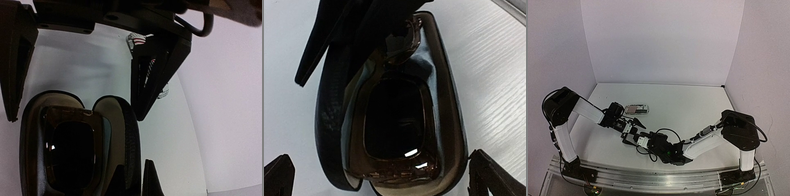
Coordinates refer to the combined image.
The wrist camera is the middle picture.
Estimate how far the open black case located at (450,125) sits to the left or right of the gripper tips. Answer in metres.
right by 0.041m

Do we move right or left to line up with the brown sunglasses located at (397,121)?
right

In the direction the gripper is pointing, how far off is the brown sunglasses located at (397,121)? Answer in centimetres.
roughly 1.7cm

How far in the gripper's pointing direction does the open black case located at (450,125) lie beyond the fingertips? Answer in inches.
roughly 0.4in

